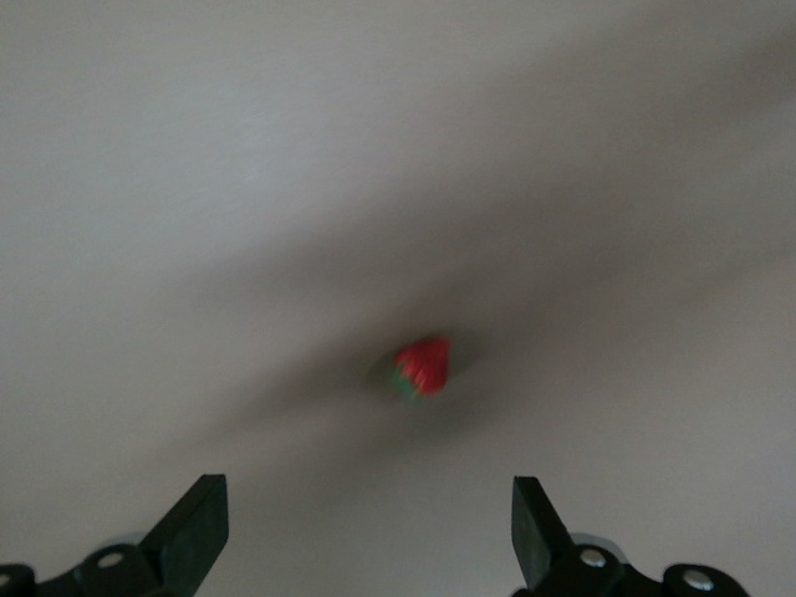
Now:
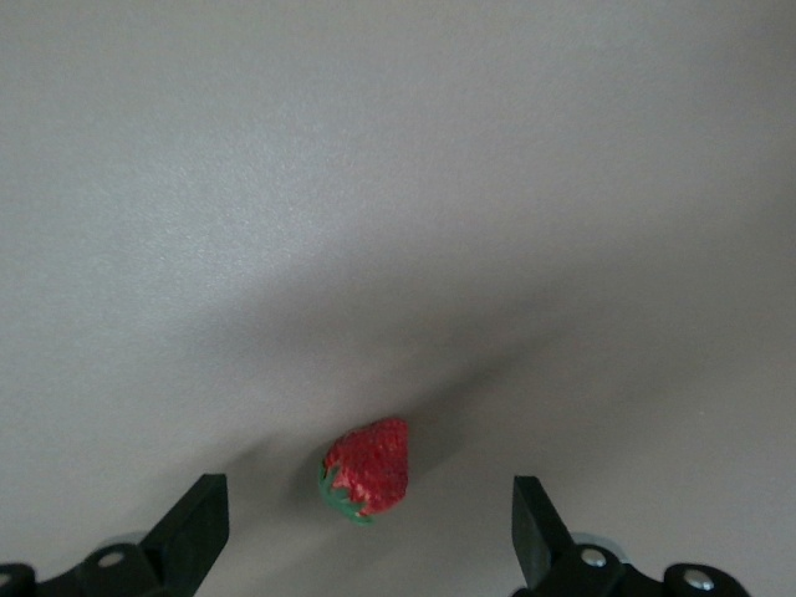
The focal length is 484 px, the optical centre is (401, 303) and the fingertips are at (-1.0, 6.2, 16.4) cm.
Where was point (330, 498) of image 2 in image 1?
[397, 382]
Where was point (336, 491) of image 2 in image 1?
[402, 379]
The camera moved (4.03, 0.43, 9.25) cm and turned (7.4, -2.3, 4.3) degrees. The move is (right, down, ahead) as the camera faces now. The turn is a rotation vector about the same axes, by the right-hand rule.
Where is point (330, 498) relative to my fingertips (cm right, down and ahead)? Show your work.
In image 1: (397, 382)
Lens distortion: small
Corrected for the turn = (397, 382) rotated by (-7.4, 2.3, -4.3) degrees = (425, 447)
Parallax in x = 425 - 330 = 95 px
Pixels from centre = 425 - 401 = 24 px
Depth = (focal length * move right - pixels from centre * move ahead) / parallax = (484 * 4.03 - 24 * 9.25) / 95 = (1950.52 - 222) / 95 = 1728.52 / 95 = 18.2 cm
Right of the camera = (x - centre x) * depth / focal length = (330 - 401) * 18.2 / 484 = -2.7 cm
Down from the camera = (y - centre y) * depth / focal length = (498 - 303) * 18.2 / 484 = 7.3 cm
Offset = (right, down, depth) - fingertips = (-2.7, 7.3, 18.2) - (-1.0, 6.2, 16.4) = (-1.7, 1.1, 1.8) cm
Is that point where the fingertips would close? no
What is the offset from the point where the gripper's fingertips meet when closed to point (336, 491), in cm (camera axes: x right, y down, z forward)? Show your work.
In image 1: (402, 379)
Lens distortion: small
Corrected for the turn = (402, 379) rotated by (-7.4, 2.3, -4.3) degrees = (430, 444)
Parallax in x = 430 - 336 = 94 px
Pixels from centre = 430 - 401 = 29 px
Depth = (focal length * move right - pixels from centre * move ahead) / parallax = (484 * 4.03 - 29 * 9.25) / 94 = (1950.52 - 268.25) / 94 = 1682.27 / 94 = 17.9 cm
Right of the camera = (x - centre x) * depth / focal length = (336 - 401) * 17.9 / 484 = -2.4 cm
Down from the camera = (y - centre y) * depth / focal length = (491 - 303) * 17.9 / 484 = 7.0 cm
Offset = (right, down, depth) - fingertips = (-2.4, 7.0, 17.9) - (-1.0, 6.2, 16.4) = (-1.4, 0.8, 1.5) cm
Is that point where the fingertips would close? maybe
